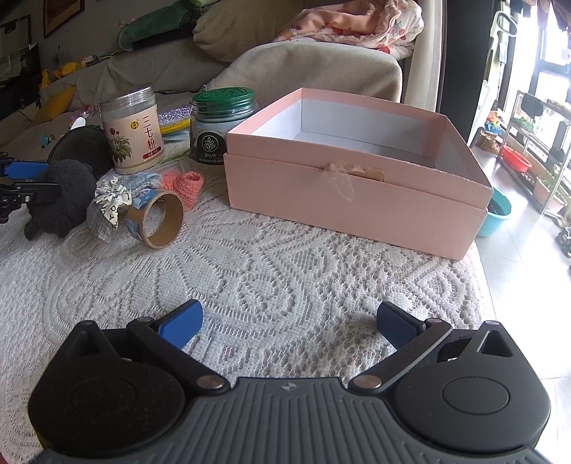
pink box visible: YES
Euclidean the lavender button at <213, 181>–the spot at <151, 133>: not in this picture
